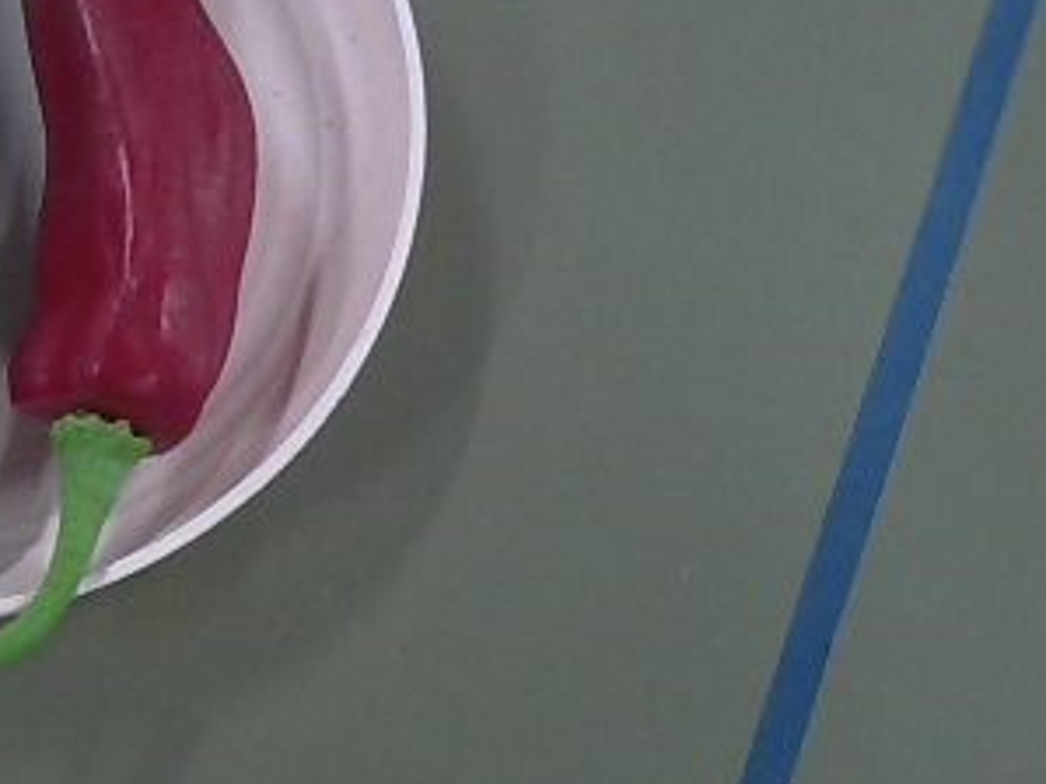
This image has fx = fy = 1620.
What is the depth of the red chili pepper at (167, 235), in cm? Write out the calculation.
Actual size ≈ 3.9 cm
Edge pixels: (38, 223), (247, 244)
Size in the image = √((247 - 38)² + (244 - 223)²) = 210 px
Depth = focal length × actual size / size in the image = 1620 × 3.9 / 210 = 30.1 cm
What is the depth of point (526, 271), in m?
0.34
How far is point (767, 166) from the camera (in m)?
0.35
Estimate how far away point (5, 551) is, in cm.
31.5
